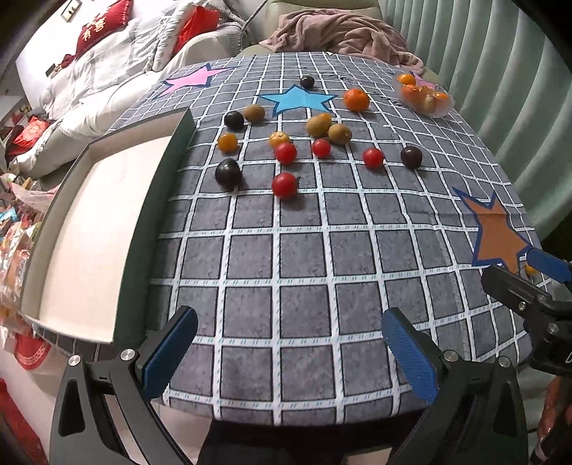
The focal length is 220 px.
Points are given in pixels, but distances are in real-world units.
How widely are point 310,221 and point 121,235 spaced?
7.22 inches

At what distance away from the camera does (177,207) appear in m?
0.190

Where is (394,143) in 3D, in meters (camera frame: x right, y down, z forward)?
(0.133, -0.127, 0.234)

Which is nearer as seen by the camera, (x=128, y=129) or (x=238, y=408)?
(x=238, y=408)

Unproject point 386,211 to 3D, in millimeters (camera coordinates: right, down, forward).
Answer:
(89, -30, 185)

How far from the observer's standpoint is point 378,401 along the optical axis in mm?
109

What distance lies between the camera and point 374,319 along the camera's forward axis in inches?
5.51

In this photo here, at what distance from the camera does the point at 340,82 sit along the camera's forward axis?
0.335 metres

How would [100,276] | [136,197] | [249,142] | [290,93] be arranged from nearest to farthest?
[100,276] < [136,197] < [249,142] < [290,93]

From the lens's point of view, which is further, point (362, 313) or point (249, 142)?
point (249, 142)

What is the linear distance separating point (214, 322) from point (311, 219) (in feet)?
0.360

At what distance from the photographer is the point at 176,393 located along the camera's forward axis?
0.367 feet

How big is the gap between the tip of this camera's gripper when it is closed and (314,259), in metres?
0.045

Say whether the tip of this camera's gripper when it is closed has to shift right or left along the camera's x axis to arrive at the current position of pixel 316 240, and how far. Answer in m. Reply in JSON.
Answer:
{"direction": "right", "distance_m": 0.022}

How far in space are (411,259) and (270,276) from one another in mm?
114

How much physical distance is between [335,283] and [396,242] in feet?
0.215

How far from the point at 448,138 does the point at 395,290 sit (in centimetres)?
29.3

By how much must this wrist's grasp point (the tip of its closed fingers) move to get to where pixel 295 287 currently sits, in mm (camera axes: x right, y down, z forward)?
(5, -5, 23)

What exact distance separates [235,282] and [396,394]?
5.51 inches

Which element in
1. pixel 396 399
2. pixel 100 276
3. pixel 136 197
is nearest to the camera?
pixel 396 399

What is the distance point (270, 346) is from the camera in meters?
0.133

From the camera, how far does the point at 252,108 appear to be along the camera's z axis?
0.791ft

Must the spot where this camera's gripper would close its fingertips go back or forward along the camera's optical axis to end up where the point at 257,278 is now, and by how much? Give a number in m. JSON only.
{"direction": "forward", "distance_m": 0.026}

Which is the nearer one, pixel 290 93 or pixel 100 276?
pixel 100 276

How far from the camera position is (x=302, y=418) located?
0.350 ft

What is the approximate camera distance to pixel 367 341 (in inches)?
5.22

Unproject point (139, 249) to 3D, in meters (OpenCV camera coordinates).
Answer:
(-0.113, 0.003, 0.140)
